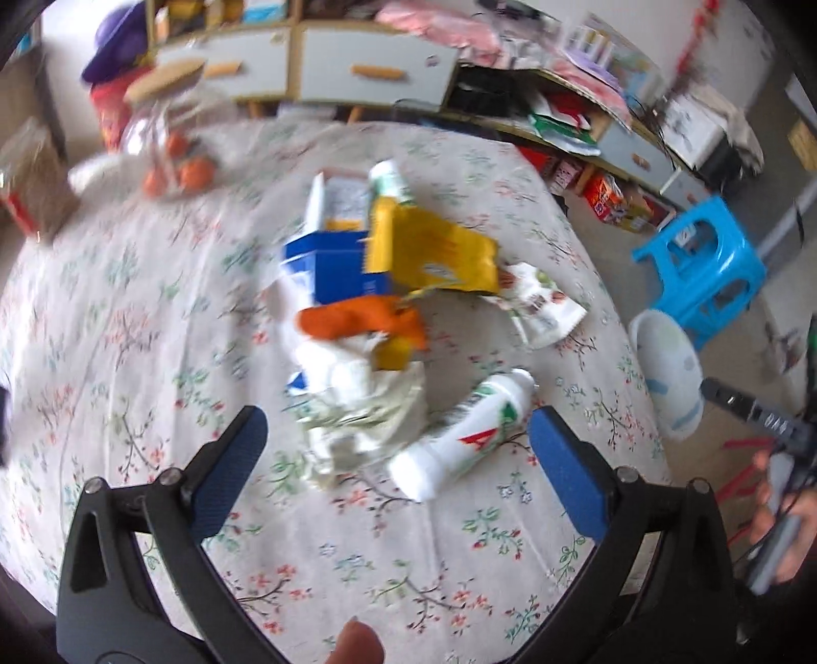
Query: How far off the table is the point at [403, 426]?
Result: 37 mm
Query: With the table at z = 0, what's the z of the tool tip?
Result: 69 mm
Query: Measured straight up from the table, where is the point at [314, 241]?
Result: 49 mm
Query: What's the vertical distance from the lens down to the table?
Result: 198 mm
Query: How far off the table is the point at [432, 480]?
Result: 33 mm
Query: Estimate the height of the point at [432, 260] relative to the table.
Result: 31 mm
